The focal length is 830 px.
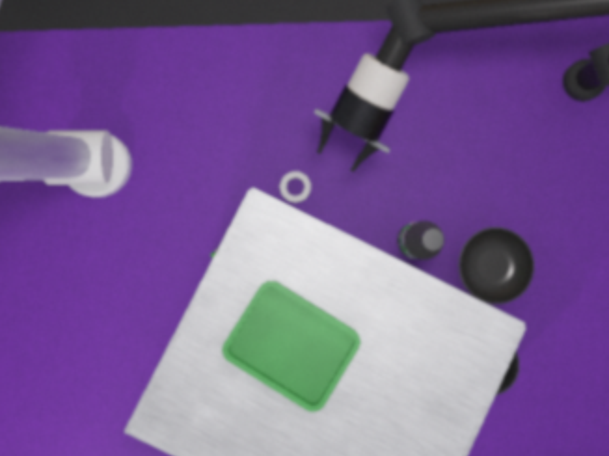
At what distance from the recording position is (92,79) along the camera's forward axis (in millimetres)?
1421

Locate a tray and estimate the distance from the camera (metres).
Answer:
[291,345], 0.978 metres

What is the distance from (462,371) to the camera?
0.977 m

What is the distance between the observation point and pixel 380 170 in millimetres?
1410

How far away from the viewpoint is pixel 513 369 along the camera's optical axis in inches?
51.97

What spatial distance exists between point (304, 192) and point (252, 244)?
42.1 centimetres

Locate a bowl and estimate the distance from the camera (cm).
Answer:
(496, 265), 140.0 cm

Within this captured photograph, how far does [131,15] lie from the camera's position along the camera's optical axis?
7.463ft

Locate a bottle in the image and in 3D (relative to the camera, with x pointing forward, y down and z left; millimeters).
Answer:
(419, 241), at (1209, 19, -168)

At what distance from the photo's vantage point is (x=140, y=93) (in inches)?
55.89

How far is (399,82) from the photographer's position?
1.144 meters

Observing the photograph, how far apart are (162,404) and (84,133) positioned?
47.9 centimetres

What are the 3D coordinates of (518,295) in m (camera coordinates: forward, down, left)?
(1.369, 0.111, -0.354)

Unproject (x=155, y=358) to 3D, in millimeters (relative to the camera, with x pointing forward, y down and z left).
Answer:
(1410, 210, 240)

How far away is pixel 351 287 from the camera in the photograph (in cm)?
98.1
